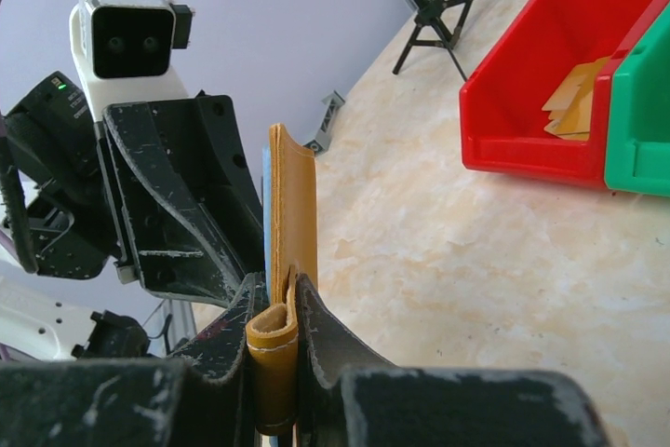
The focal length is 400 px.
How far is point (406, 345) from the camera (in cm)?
32.2
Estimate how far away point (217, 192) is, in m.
0.220
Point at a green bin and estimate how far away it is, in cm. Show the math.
Pixel: (648, 120)
Opposite edges: (646, 33), (646, 193)
Apparent size = 193 - 33 = 160 px
Physical size ~ 9.0 cm
Depth = focal length * physical size / apparent size = 400 * 9.0 / 160 = 22.5 cm
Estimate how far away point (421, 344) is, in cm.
31.4
